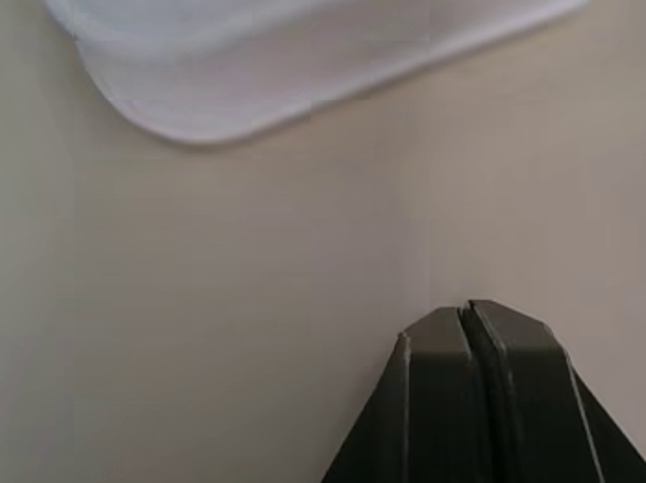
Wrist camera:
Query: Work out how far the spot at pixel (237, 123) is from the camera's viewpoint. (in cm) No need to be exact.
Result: 11 cm
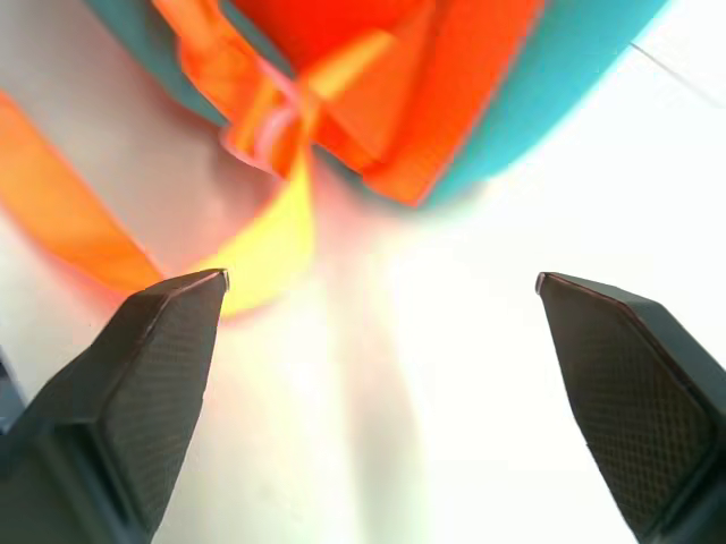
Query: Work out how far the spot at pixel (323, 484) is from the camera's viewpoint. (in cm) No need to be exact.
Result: 14 cm
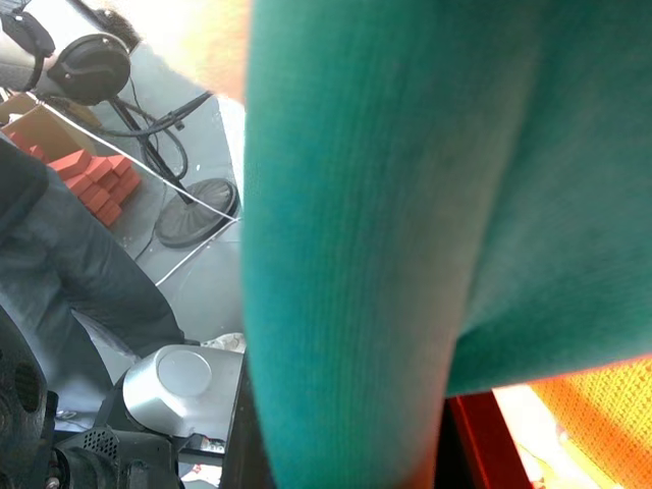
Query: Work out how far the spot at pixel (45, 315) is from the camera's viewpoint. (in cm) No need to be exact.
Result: 63 cm
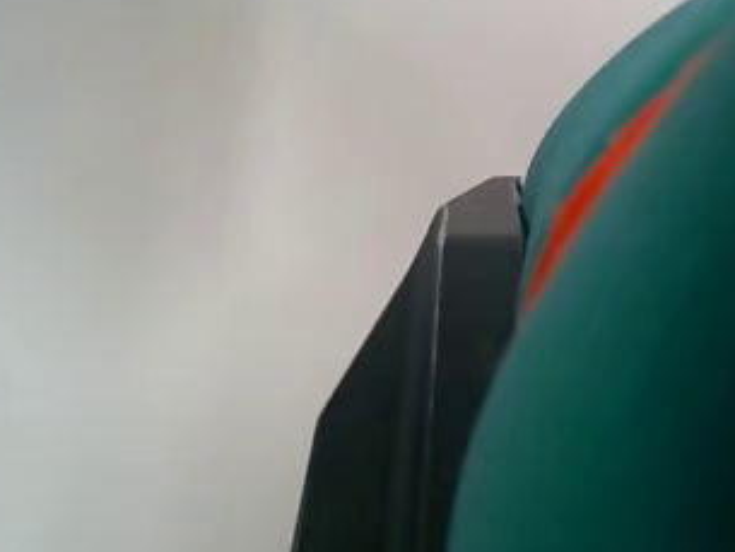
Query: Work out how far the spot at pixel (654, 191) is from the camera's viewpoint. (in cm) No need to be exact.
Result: 6 cm
